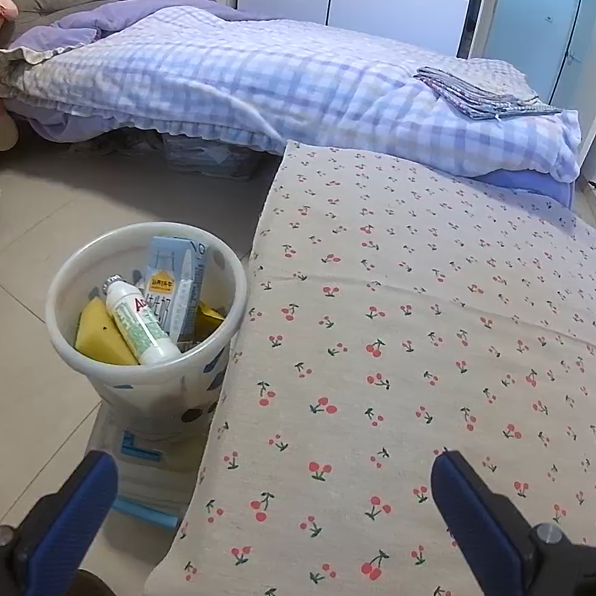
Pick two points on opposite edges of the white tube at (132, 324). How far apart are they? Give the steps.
Physical size ~ 3.4 cm
Endpoints: (120, 332), (152, 312)
Apparent size = sqrt((152 - 120)**2 + (332 - 312)**2) = 38 px
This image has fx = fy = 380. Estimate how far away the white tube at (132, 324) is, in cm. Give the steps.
Depth = focal length * physical size / apparent size = 380 * 3.4 / 38 = 34.0 cm
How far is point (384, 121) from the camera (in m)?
0.502
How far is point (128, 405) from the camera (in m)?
0.330
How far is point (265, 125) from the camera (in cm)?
60.0
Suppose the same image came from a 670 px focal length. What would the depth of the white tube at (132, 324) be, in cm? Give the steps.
Depth = focal length * physical size / apparent size = 670 * 3.4 / 38 = 59.9 cm
